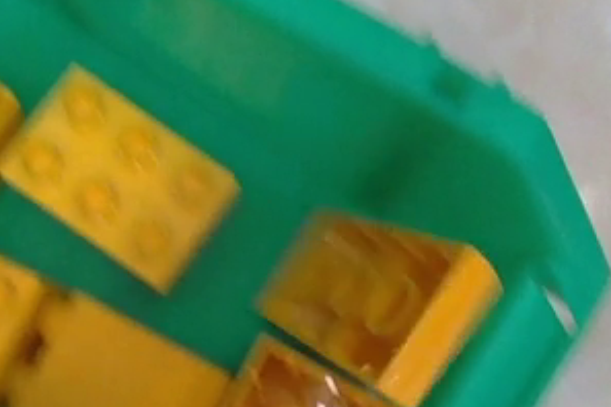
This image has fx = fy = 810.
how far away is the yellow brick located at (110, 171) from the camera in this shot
It's 18.9 centimeters away.

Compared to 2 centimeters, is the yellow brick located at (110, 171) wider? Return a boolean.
True

